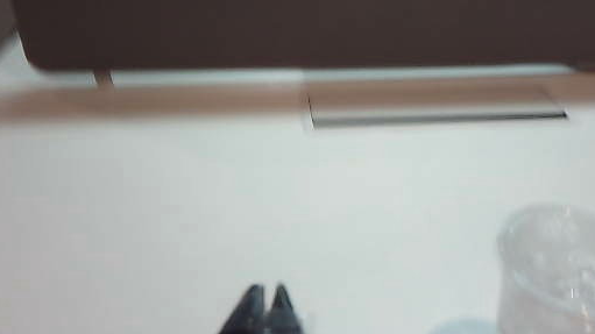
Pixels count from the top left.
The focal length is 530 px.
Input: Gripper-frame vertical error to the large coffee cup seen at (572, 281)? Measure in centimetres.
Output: 17.4 centimetres down
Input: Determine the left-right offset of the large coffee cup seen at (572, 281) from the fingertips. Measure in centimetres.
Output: 15.9 centimetres to the right
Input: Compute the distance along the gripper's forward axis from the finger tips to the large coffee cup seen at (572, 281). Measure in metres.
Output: about 0.162 metres
